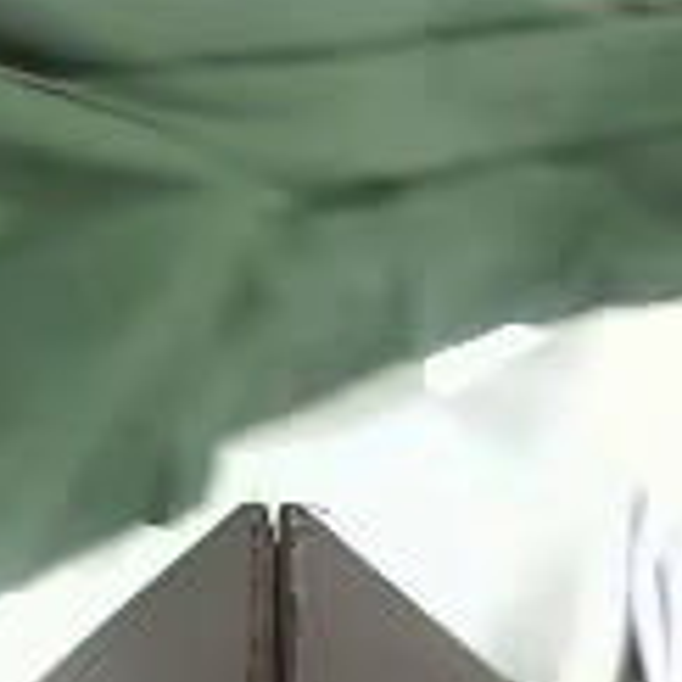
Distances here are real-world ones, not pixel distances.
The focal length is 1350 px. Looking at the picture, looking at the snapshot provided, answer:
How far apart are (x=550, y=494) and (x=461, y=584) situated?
8.8 centimetres

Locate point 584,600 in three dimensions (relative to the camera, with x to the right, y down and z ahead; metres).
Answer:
(0.128, 0.137, 0.712)

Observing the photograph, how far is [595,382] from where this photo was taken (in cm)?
66.9

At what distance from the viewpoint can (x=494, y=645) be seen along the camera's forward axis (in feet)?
2.04

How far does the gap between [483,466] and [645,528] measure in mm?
229

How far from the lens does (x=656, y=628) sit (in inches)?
32.13

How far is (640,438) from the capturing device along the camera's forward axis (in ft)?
2.42

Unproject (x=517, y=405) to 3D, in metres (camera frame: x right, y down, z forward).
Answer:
(0.078, 0.029, 0.599)

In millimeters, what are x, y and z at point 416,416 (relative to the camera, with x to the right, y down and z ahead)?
(29, 29, 521)

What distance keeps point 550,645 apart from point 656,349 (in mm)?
172

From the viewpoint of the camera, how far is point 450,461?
1.810 feet

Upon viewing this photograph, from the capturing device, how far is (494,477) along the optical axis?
591 mm

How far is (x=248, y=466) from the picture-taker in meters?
0.43

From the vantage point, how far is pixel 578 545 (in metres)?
0.69

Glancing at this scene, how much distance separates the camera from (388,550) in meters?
0.52
